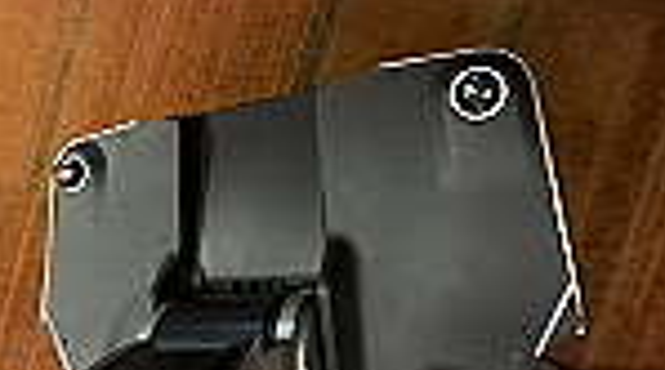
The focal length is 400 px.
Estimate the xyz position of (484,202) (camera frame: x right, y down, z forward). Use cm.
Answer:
(14.8, 1.8, 39.7)

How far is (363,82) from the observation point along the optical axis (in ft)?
1.467

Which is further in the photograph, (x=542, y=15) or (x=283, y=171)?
(x=542, y=15)

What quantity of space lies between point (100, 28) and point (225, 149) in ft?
2.037

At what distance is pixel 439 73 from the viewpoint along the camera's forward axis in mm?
423

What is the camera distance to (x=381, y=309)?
0.402 m

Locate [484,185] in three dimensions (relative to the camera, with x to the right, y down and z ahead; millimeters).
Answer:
(149, 0, 400)

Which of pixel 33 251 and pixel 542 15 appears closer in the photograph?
pixel 542 15

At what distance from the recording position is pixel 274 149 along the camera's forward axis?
1.673ft

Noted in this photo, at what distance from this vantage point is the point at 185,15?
2.751 ft

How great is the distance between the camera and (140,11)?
34.41 inches

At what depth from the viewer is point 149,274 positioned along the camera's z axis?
0.497 metres

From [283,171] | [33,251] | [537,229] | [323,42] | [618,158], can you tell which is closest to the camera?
[537,229]

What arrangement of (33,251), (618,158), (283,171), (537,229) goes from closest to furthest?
1. (537,229)
2. (283,171)
3. (618,158)
4. (33,251)

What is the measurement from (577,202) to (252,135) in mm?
501

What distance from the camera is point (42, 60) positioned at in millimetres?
954

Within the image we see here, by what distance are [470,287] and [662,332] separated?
1.366ft

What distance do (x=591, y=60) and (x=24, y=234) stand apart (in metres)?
1.207

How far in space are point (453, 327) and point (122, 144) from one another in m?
0.469

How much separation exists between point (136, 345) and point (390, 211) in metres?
0.275

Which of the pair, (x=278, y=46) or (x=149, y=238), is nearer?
(x=149, y=238)

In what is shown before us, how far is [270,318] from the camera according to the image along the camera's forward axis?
38.9cm

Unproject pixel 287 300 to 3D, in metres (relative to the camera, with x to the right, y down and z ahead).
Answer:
(-0.045, 0.118, 0.408)
